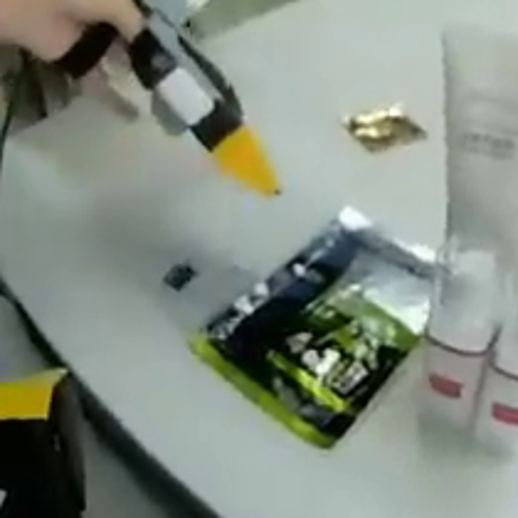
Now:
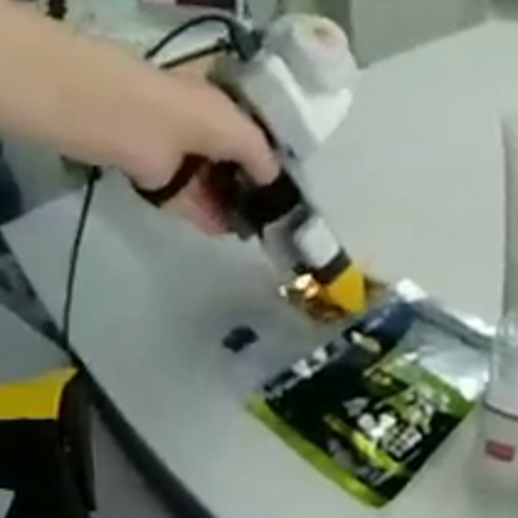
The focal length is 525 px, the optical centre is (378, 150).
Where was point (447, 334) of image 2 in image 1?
[392, 263]
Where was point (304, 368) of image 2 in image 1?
[246, 305]
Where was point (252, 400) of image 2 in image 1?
[195, 340]
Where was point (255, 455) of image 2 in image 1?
[199, 396]
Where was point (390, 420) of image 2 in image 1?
[335, 355]
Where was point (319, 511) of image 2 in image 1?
[266, 454]
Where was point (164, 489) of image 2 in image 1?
[111, 438]
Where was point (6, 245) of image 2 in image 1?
out of view
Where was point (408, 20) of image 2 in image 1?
out of view
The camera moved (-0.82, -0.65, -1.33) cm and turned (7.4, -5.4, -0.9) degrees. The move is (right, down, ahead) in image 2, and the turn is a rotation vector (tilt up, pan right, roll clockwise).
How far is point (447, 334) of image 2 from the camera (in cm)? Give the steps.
Same point in image 1: (392, 263)
Lens distortion: too large to triangulate
Depth ≈ 34.8 cm
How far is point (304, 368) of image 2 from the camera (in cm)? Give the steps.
Same point in image 1: (246, 305)
Lens distortion: too large to triangulate
Depth ≈ 32.3 cm
